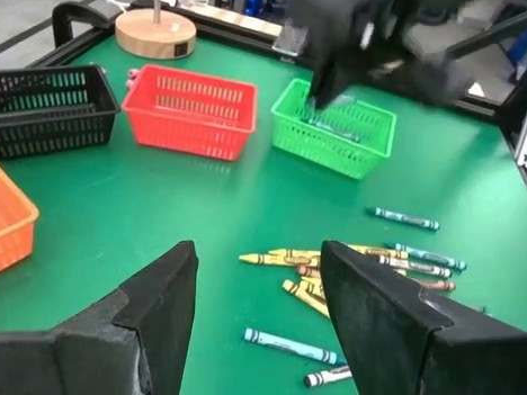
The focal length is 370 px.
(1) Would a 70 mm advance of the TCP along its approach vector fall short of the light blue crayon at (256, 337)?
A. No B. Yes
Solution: B.
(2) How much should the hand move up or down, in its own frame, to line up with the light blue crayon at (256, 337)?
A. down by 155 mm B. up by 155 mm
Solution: A.
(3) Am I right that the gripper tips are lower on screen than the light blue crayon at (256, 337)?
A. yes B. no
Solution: B.
